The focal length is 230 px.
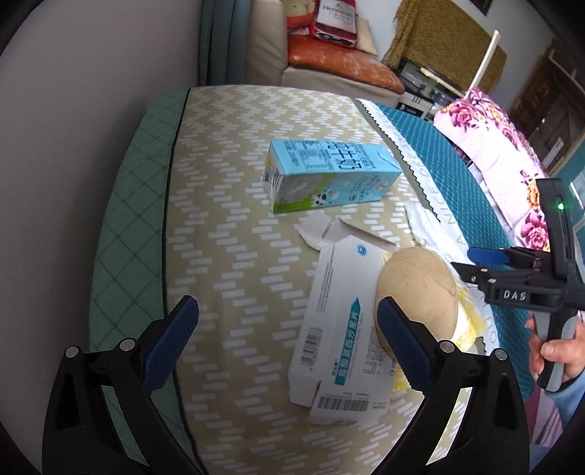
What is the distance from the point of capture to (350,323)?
136mm

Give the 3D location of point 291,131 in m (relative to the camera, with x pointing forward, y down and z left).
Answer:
(0.258, -0.132, -0.007)

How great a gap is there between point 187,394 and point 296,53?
113.0 cm

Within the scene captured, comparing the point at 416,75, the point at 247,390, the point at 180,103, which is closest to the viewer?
the point at 247,390

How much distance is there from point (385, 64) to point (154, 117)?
1.72m

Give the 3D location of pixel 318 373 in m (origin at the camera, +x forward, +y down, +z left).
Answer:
(0.119, 0.083, -0.020)

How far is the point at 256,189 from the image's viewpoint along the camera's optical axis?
0.669 ft

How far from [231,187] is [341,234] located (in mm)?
107

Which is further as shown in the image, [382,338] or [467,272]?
[467,272]

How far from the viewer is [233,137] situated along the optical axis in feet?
0.77

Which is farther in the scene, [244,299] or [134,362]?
[244,299]

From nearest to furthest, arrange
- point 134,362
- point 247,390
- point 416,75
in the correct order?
point 134,362 → point 247,390 → point 416,75

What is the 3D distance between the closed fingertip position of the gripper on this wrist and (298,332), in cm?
3.9

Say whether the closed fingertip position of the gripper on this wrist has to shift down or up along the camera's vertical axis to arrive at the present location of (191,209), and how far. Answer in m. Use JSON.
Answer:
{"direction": "up", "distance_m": 0.059}

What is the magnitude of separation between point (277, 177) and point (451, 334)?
7.14 inches

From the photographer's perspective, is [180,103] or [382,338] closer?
[382,338]

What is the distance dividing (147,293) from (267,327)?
0.304 feet

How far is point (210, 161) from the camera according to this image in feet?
0.69

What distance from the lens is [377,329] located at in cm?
13.6

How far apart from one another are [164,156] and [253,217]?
126mm

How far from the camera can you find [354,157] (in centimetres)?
17.7

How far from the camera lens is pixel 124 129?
265 mm

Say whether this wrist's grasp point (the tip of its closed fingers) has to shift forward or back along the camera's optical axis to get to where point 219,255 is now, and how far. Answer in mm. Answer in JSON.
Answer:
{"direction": "forward", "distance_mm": 37}

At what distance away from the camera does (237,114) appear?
26.1 cm

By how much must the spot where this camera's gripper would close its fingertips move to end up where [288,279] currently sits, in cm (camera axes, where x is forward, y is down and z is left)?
(3.9, -0.3, -0.2)

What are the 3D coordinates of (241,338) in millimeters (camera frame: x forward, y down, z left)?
(141, 69, 31)

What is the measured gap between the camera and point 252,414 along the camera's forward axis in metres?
0.12
